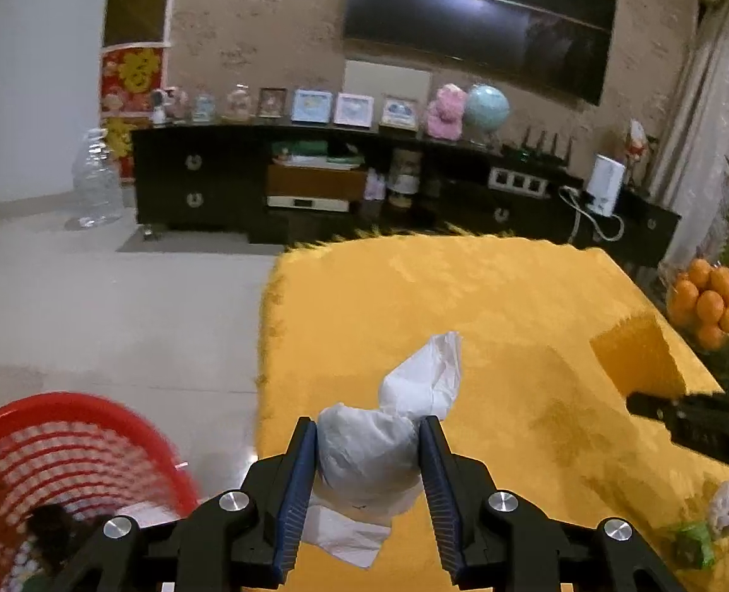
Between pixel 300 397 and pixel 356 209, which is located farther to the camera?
pixel 356 209

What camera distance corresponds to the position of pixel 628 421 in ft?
1.023

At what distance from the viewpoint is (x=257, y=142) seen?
1.218 m

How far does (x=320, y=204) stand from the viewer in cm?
140.3

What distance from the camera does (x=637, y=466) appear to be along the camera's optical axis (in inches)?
10.40

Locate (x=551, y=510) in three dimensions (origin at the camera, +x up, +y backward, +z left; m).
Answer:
(-0.151, -0.226, -0.136)

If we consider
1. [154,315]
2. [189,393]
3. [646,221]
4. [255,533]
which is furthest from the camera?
[646,221]

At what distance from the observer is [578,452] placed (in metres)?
0.276

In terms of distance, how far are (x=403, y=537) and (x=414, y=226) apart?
134.9 cm

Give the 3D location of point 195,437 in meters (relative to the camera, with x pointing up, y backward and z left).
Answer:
(-0.272, -0.682, 0.336)

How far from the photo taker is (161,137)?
1132 millimetres

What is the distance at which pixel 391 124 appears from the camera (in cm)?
128.2

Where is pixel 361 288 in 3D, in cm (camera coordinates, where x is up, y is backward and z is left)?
(0.9, -44.9, 0.3)

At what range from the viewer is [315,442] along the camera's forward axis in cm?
10.9

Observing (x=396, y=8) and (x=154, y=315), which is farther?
(x=396, y=8)

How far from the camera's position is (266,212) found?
135.6 centimetres

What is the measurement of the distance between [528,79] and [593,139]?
1.800 ft

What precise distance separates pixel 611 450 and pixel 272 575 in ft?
1.110

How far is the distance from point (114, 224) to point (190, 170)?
0.545 meters

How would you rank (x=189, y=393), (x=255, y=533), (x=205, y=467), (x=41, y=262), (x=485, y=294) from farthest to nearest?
(x=41, y=262)
(x=189, y=393)
(x=205, y=467)
(x=485, y=294)
(x=255, y=533)

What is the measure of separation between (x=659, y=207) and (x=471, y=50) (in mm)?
1084

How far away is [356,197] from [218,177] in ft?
1.650

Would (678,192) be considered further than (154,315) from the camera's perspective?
Yes
